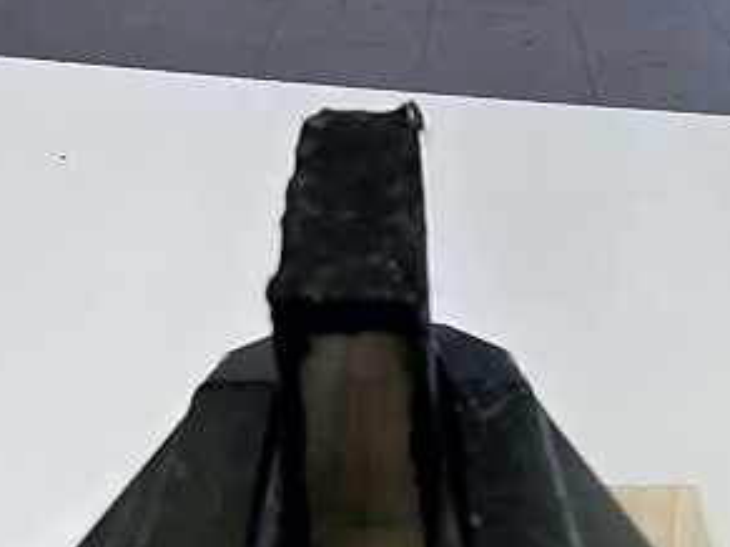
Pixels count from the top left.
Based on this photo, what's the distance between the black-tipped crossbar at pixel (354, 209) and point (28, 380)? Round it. 0.25 m
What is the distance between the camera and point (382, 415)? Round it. 0.07 m
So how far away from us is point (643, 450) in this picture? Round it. 0.27 m
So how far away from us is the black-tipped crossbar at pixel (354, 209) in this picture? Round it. 0.08 m
